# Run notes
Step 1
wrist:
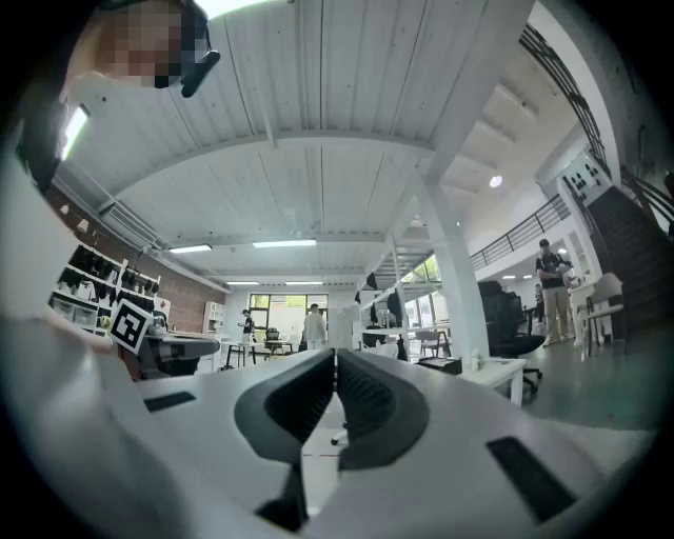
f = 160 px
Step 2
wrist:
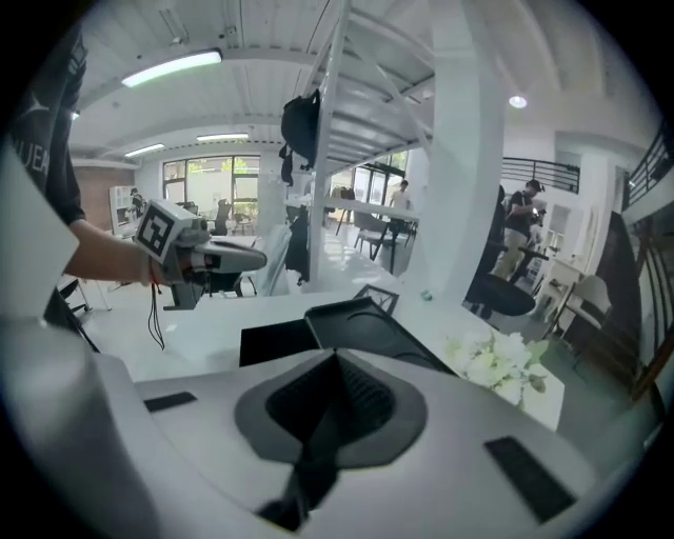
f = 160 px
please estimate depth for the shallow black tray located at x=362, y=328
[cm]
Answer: 25cm
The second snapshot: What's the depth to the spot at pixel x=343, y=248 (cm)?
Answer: 152cm
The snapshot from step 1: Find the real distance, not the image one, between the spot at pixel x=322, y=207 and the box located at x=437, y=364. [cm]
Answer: 246cm
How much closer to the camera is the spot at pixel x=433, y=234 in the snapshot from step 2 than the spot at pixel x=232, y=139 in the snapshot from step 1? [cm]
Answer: 66cm
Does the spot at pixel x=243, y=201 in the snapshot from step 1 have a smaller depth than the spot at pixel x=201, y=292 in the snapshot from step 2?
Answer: no
